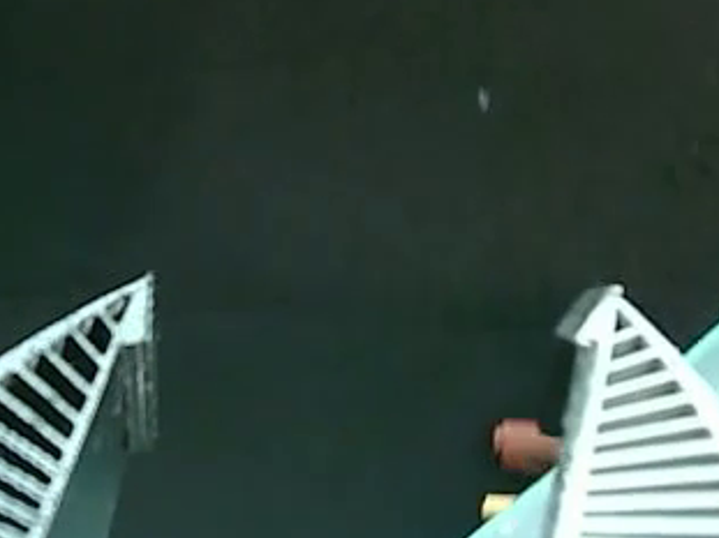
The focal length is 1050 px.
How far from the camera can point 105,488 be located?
0.114 metres

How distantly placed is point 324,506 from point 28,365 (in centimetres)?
23.2

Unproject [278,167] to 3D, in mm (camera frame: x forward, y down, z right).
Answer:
(369, -36, -28)

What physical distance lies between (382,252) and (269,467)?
0.080 meters

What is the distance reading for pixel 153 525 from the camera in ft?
1.085

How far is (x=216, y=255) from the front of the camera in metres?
0.358

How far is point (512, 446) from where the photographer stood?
337 mm

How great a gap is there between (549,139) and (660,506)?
0.945 ft

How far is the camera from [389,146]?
14.70 inches

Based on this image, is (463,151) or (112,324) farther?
(463,151)

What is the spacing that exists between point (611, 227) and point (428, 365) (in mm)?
79

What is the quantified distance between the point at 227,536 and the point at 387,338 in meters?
0.080

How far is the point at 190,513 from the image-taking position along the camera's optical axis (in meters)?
0.332

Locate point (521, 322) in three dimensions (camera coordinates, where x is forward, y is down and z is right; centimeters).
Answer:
(35.5, 1.7, 5.2)

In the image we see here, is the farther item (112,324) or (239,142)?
(239,142)

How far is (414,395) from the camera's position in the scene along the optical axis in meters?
0.346

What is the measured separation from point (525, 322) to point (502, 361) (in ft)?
0.050

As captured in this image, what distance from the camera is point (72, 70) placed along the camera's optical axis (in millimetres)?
378

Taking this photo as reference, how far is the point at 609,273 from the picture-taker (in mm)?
362

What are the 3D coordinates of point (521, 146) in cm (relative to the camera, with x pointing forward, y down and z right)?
(37.5, -4.3, 5.6)
